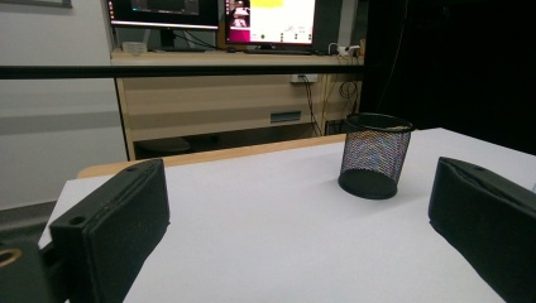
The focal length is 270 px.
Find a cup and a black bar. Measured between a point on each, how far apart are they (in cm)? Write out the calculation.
Cup: at (378, 133), depth ≈ 33.0 cm
Black bar: at (15, 72), depth ≈ 84.1 cm
Offset in the image plane ≈ 93.9 cm
Depth offset = 84.1 − 33.0 = 51.1 cm
Total distance = √(offset in the image plane² + depth offset²) = √(93.9² + 51.1²) = 106.9 cm
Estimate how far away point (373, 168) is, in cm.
35.0
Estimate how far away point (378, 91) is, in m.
1.532
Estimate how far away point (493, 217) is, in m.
0.067
